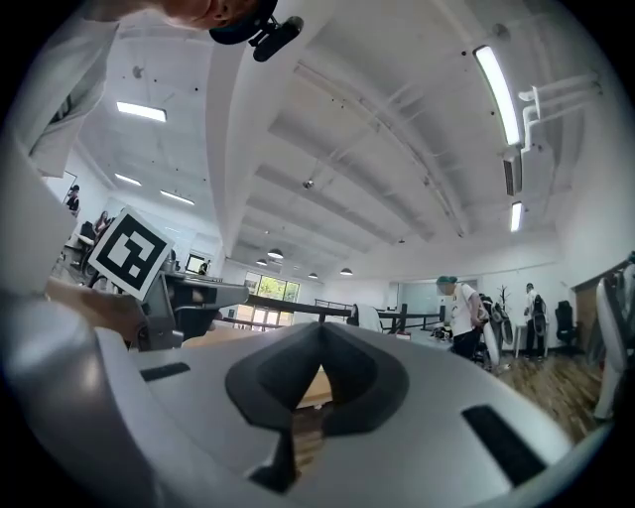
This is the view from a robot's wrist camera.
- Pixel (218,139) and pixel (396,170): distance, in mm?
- Around 2837 millimetres
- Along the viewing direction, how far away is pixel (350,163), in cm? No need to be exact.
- Around 264 centimetres
